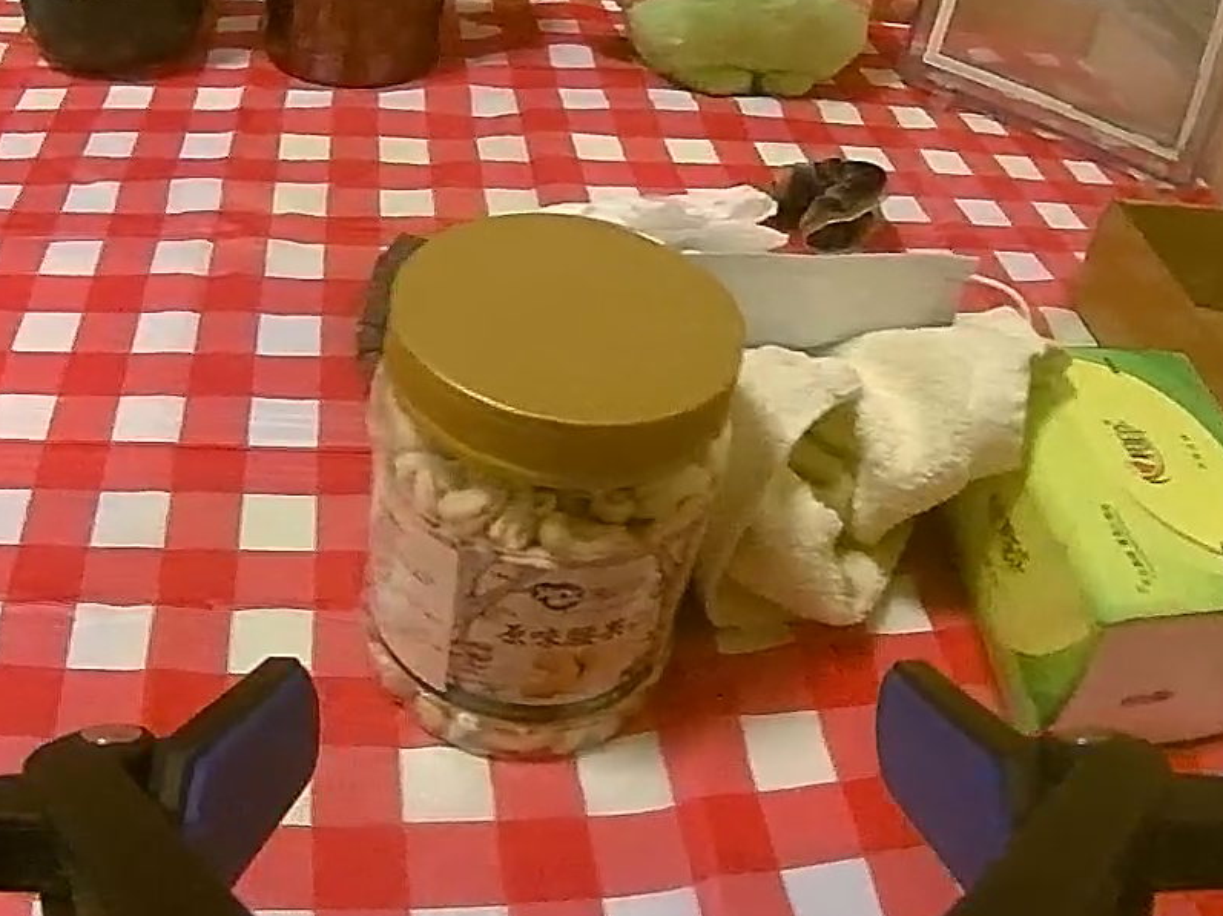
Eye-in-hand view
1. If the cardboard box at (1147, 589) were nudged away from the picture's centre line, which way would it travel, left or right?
right
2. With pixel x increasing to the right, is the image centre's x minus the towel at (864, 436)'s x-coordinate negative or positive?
negative
